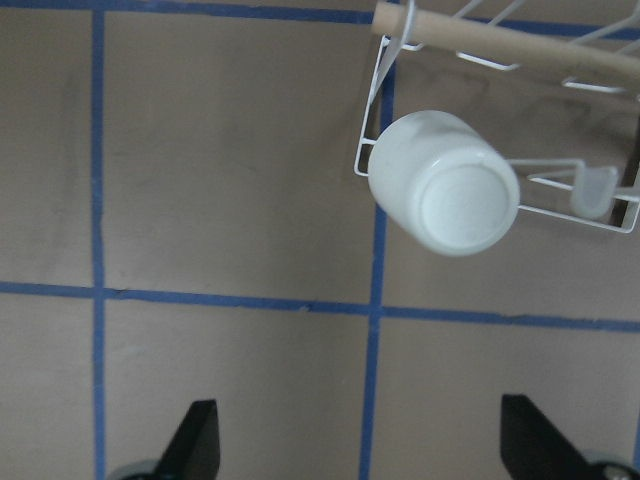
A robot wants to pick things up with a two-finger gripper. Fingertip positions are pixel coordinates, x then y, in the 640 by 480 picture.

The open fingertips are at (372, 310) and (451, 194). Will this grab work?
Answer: No

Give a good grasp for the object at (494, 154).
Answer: [[369, 214], [504, 143]]

